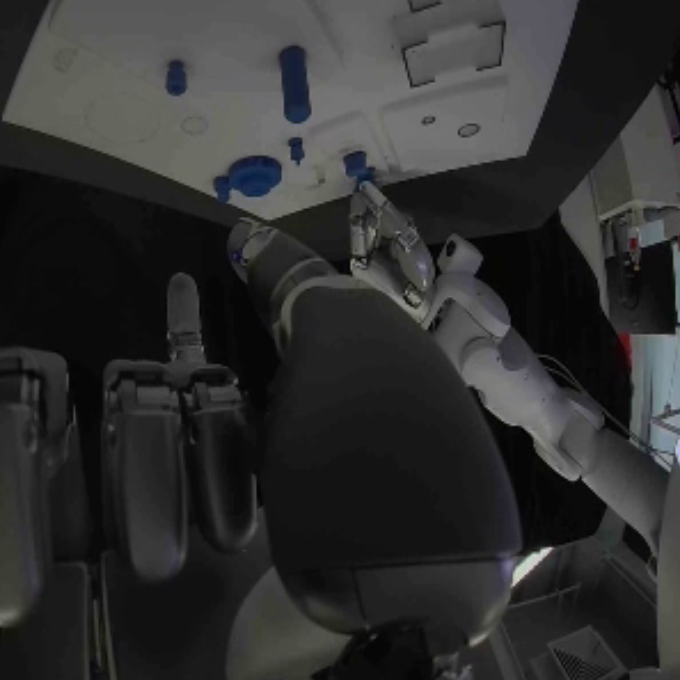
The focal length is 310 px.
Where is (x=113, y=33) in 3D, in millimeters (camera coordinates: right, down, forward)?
(-112, -137, 102)

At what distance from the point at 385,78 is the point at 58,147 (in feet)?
0.976

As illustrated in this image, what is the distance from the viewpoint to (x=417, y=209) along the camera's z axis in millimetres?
551

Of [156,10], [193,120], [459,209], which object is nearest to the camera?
[156,10]

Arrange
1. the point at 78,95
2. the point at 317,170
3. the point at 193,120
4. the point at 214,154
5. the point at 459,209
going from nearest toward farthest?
1. the point at 78,95
2. the point at 193,120
3. the point at 214,154
4. the point at 317,170
5. the point at 459,209

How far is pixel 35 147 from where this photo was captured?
16.2 cm

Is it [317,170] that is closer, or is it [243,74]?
[243,74]

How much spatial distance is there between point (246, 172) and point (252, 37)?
0.167 metres

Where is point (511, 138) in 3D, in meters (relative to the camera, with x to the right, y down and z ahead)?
(0.210, -0.180, 0.312)

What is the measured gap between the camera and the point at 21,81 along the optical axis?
0.100 metres

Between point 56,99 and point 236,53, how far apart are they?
14.3 cm

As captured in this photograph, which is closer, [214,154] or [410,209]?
[214,154]

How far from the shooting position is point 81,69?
0.122 meters

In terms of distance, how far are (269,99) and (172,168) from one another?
5.40 inches

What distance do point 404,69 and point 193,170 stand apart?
0.231 m

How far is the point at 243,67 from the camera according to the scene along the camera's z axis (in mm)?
162

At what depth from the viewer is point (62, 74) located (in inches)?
4.59

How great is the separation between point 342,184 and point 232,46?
265 mm

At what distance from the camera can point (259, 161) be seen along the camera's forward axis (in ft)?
0.975

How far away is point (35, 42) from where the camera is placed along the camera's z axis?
0.280 ft

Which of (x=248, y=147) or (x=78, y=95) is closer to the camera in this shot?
(x=78, y=95)

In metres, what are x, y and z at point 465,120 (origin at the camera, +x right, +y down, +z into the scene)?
(0.132, -0.167, 0.268)

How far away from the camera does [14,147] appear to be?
148 mm
